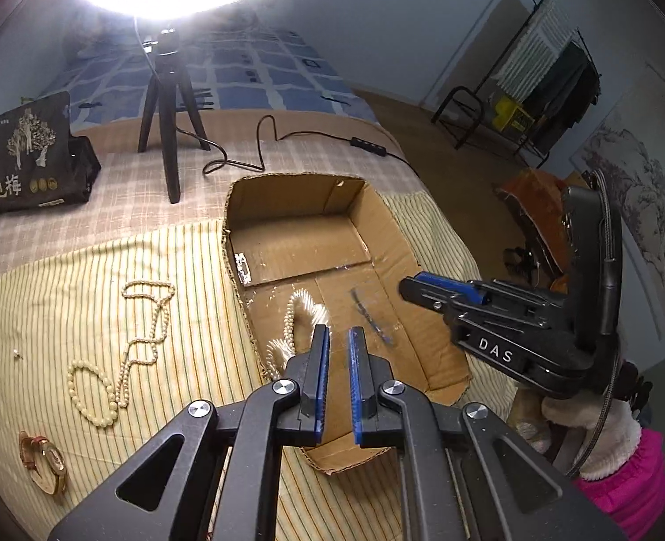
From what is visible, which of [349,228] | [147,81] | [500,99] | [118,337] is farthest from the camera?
[500,99]

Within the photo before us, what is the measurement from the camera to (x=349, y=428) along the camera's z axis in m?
0.216

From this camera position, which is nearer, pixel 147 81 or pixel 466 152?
pixel 147 81

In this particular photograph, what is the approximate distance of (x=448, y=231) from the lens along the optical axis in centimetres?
41.2

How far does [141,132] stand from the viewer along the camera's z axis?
0.881ft

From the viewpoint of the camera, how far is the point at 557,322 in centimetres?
12.3

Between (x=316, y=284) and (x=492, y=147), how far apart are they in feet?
7.889

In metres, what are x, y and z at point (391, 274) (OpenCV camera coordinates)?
(0.065, 0.005, 0.300)

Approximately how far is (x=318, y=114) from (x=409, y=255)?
0.378m

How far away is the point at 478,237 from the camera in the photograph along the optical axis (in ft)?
3.545

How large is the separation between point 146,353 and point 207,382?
62 millimetres

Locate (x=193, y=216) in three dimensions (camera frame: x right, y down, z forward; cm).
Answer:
(-15.8, -6.1, 27.7)

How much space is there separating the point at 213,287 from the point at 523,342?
0.251 m

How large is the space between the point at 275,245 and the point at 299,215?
0.055m

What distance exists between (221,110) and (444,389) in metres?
0.534

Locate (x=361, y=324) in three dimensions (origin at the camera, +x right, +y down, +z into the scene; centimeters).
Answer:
(3.0, 5.6, 27.6)

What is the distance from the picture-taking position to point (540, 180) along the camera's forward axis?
1138mm

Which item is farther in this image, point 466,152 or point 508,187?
point 466,152

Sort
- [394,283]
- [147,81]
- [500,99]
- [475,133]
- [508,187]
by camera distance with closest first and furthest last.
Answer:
[394,283] → [147,81] → [508,187] → [500,99] → [475,133]

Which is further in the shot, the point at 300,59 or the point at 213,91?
the point at 300,59

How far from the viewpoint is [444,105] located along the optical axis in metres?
1.535

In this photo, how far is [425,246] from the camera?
37.1 cm

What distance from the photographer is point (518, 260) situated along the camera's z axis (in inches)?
41.83
